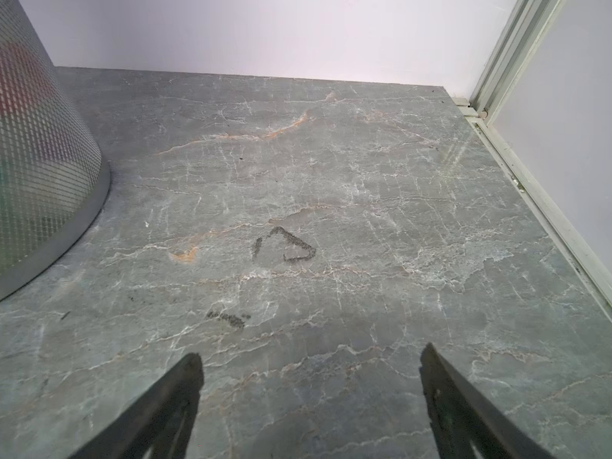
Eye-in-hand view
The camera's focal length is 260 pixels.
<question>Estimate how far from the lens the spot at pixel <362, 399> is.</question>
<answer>About 14.8 cm.</answer>
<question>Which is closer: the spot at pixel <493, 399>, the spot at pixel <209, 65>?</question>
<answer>It's the spot at pixel <493, 399>.</answer>
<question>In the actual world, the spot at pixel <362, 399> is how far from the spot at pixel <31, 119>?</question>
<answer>Approximately 25.6 cm.</answer>
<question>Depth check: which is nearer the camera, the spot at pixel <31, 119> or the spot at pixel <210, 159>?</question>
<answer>The spot at pixel <31, 119> is in front.</answer>
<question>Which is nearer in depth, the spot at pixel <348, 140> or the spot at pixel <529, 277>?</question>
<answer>The spot at pixel <529, 277>, it seems.</answer>
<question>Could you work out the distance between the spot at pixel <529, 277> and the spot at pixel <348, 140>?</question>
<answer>roughly 20.7 cm</answer>
